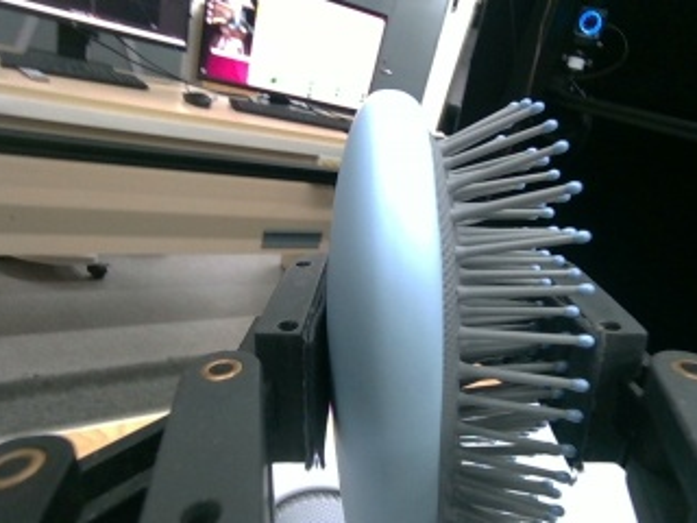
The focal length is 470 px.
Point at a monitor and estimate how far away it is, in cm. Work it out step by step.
Position in the image: (292, 49)
Opposite edges: (203, 33), (375, 60)
Size in pixels = √((375 − 203)² + (60 − 33)²) = 174 px
Physical size ≈ 59.8 cm
Depth = focal length × physical size ÷ size in pixels = 470 × 59.8 ÷ 174 = 161.5 cm
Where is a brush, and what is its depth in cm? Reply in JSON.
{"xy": [425, 408], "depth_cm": 6.8}
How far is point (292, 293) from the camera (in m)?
0.091
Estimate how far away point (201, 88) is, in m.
1.522
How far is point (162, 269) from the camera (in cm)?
193.2
